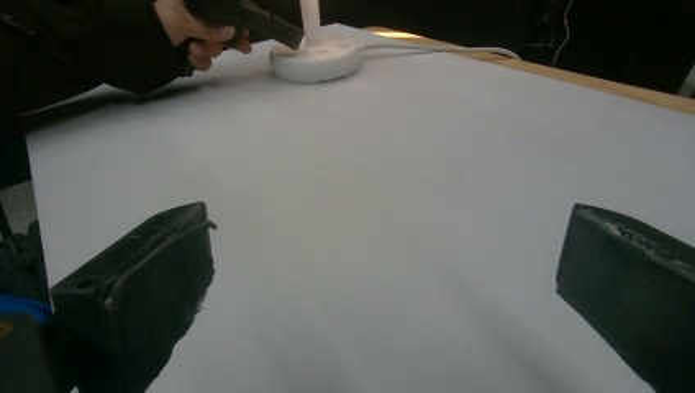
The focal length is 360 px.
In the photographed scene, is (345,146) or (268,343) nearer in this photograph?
(268,343)

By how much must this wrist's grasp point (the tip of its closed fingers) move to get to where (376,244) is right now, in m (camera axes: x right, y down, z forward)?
(0.009, 0.023, 0.108)

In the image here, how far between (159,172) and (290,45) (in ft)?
0.704

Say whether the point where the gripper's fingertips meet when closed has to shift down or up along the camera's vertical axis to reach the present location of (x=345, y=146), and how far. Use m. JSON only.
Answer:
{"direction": "up", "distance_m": 0.050}

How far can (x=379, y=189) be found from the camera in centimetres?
26.4

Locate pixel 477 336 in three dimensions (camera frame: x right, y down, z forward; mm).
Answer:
(62, 67, 169)

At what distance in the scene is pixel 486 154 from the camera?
0.294 meters

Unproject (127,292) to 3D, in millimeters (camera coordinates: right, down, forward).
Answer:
(-38, 17, 61)

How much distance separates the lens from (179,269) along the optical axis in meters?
0.076

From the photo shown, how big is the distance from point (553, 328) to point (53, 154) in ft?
1.387

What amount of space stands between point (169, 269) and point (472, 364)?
0.462 ft

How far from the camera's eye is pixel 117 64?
1.201 ft

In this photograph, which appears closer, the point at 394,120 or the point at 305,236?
the point at 305,236

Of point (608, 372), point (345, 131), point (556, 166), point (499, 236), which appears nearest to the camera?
point (608, 372)

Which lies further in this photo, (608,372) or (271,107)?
(271,107)

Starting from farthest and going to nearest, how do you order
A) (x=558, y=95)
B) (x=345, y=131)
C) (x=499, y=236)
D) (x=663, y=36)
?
(x=663, y=36), (x=558, y=95), (x=345, y=131), (x=499, y=236)

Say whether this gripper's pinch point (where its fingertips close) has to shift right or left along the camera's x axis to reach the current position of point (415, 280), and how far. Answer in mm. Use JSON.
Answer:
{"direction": "right", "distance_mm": 29}

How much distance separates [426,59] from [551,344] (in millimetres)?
411

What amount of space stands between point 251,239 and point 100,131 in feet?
0.835

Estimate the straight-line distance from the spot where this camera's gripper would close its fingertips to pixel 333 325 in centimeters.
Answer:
8.9

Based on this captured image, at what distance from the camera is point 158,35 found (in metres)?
0.366

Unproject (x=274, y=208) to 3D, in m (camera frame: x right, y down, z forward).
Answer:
(-0.051, 0.009, 0.252)

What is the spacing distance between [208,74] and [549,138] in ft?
1.381

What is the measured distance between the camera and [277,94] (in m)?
0.415

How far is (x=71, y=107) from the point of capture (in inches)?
16.51

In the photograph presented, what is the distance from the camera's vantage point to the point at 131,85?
15.17 inches

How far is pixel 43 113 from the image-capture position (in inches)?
16.21
